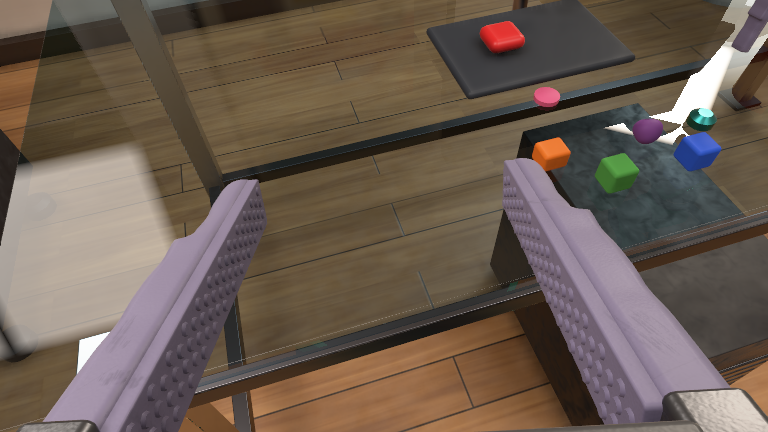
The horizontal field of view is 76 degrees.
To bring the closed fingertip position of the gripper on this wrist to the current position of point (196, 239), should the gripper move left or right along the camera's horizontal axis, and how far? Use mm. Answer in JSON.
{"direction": "left", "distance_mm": 48}

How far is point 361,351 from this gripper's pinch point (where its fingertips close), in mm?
346

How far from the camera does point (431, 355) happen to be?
124.7 centimetres

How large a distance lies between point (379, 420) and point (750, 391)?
0.875m

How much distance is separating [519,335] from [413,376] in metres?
0.294

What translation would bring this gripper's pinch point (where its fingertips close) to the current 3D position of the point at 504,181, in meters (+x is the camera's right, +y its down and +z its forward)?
(0.040, -0.003, -0.008)

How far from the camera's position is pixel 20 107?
190.6 cm

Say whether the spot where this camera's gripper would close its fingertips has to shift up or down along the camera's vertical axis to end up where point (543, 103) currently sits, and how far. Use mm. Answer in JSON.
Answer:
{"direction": "up", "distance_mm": 133}

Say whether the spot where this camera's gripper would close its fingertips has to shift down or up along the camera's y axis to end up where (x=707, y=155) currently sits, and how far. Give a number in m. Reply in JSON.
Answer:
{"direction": "up", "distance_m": 0.057}

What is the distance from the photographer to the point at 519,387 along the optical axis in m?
1.191

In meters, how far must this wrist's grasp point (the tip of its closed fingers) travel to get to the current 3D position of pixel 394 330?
0.333

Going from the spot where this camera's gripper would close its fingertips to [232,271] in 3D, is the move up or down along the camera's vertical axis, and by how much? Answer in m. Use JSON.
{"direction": "down", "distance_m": 0.023}

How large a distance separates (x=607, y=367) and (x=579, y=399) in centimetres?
108.4

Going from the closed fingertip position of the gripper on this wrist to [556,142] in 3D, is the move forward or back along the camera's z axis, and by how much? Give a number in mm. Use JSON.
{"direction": "forward", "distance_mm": 384}

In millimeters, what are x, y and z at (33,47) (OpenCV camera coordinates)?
(-1453, -699, 2054)

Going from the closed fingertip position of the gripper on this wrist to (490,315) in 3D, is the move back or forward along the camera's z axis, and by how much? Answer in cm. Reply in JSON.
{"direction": "forward", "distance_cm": 34.2}

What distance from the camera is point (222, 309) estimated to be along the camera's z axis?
124 mm

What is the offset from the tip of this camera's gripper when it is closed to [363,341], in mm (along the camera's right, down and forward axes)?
(-19, 128, 305)

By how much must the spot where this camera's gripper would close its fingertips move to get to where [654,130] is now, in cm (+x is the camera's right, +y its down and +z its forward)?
(30.5, -8.8, 39.0)

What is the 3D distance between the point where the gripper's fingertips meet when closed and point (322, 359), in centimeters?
34.1
